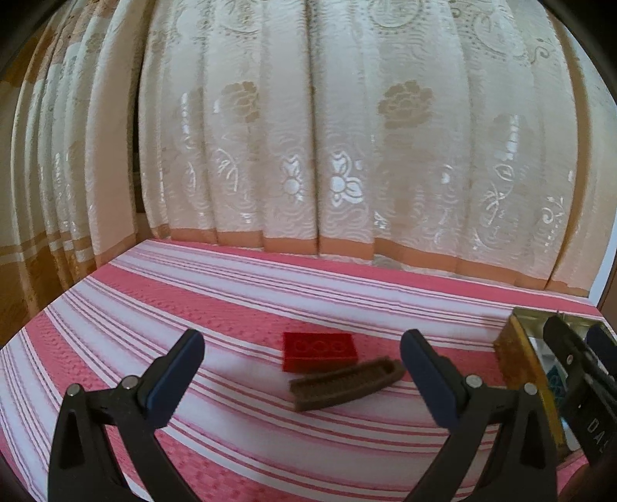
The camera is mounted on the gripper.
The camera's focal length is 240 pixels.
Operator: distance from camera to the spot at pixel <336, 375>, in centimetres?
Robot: About 17.3 cm from the camera.
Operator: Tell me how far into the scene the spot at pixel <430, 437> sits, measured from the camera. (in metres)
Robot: Roughly 0.125 m.
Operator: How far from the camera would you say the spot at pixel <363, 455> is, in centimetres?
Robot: About 12.1 cm from the camera.
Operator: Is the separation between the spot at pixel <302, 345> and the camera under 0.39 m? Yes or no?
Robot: Yes
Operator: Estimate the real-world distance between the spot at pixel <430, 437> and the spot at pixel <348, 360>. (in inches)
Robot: I'd say 3.9 in.
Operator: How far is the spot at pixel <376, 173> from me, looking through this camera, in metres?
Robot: Close to 0.341 m.
